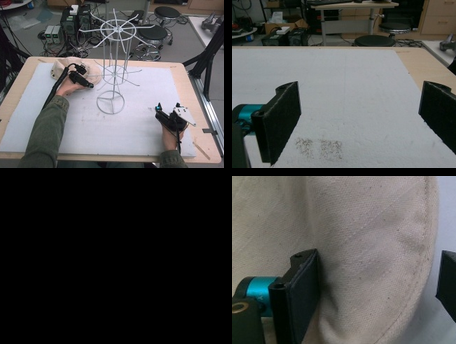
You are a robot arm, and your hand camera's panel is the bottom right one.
Give the depth of point (292, 201) relative to the camera. [cm]
about 12 cm
the camera and point (297, 208) less than 19 cm apart?
yes
Checking: how far is the hat at (300, 212) from my camera right now in cm?
about 12 cm
Give the depth of point (285, 253) relative to the camera. [cm]
about 12 cm
How far would I have to move to get from point (256, 249) to the hat at (300, 212) in a straight line in cm?
about 3 cm
